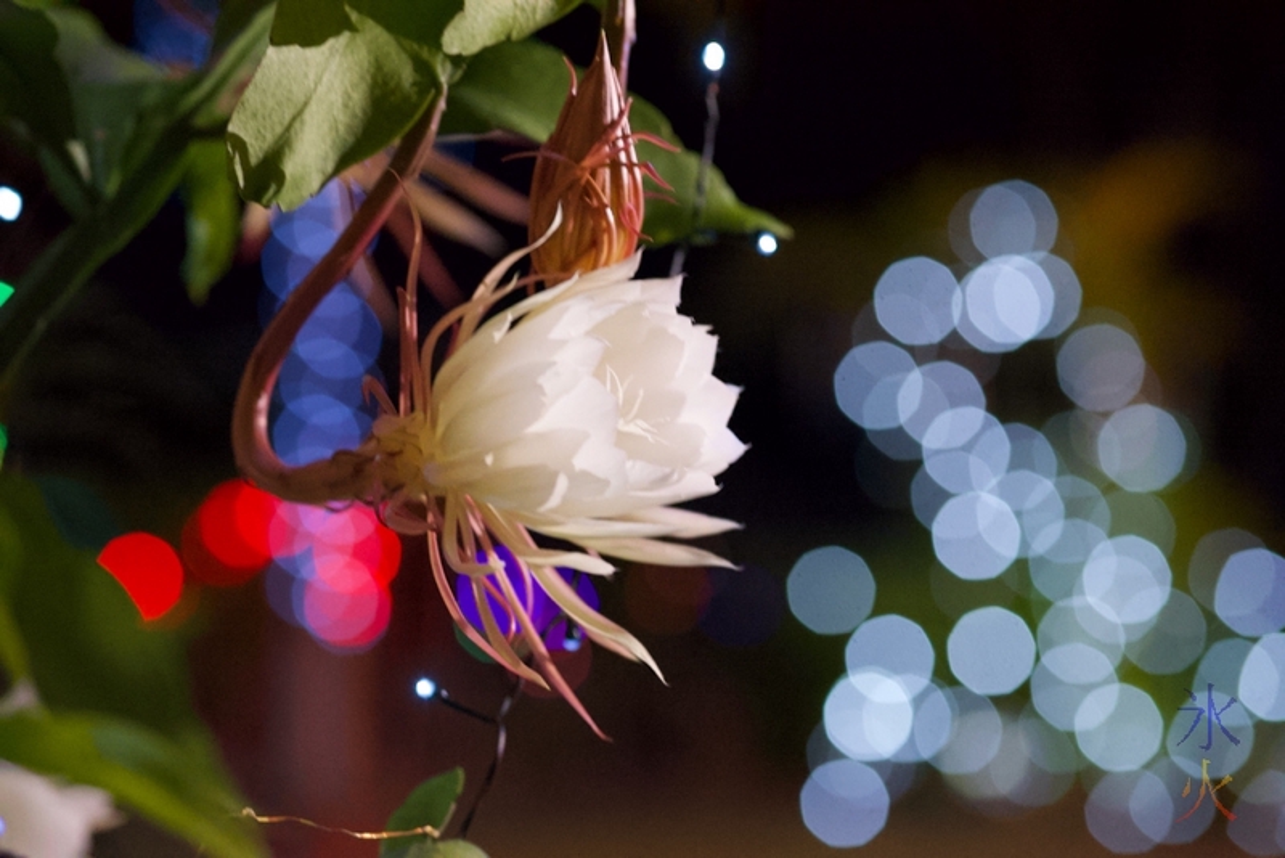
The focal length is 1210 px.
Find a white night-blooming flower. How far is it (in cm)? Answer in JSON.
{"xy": [559, 449], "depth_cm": 35.9}
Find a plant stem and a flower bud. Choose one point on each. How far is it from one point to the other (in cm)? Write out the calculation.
Plant stem: at (293, 318), depth: about 38.8 cm
Flower bud: at (587, 180), depth: about 39.1 cm
Difference across the image: about 10.4 cm
Depth difference = 39.1 - 38.8 = 0.3 cm
Total distance = sqrt(difference across the image^2 + depth difference^2) = sqrt(10.4^2 + 0.3^2) = 10.4 cm
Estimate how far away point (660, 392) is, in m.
0.388
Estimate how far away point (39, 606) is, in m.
0.438
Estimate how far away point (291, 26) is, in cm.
35.7
